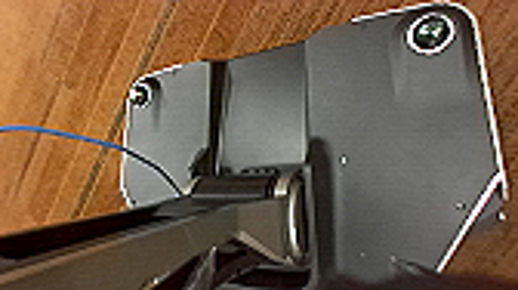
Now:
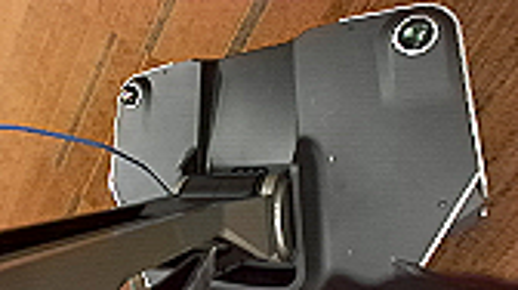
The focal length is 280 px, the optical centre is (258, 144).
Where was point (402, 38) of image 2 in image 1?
[417, 37]
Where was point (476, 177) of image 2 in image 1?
[495, 180]
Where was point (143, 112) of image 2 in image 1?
[152, 112]
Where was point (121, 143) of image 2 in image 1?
[133, 143]
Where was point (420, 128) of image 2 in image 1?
[436, 129]
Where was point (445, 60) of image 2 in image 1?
[462, 59]
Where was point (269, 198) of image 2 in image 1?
[282, 201]
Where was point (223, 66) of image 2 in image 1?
[233, 66]
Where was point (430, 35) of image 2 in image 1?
[445, 35]
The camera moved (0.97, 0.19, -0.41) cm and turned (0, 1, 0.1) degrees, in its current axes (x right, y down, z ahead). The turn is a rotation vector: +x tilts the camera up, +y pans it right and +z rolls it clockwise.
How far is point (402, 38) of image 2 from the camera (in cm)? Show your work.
In image 1: (417, 37)
Lens distortion: small
With the camera's turn undone = (417, 37) rotated by (0, -1, -0.1) degrees = (410, 38)
Shift in x = 410 - 402 = 8 px, too small to triangulate
Depth ≈ 38.2 cm
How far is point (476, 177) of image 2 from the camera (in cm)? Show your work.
In image 1: (495, 180)
Lens distortion: small
With the camera's turn undone = (495, 180) rotated by (0, -1, -0.1) degrees = (487, 179)
Shift in x = 487 - 476 = 11 px
Pixels from centre = 487 - 258 = 229 px
Depth = (focal length · move right - pixels from centre · move ahead) / shift = (280 · 0.97 - 229 · (-0.41)) / 11 = (271.6 - (-93.89)) / 11 = 365.49 / 11 = 33.2 cm
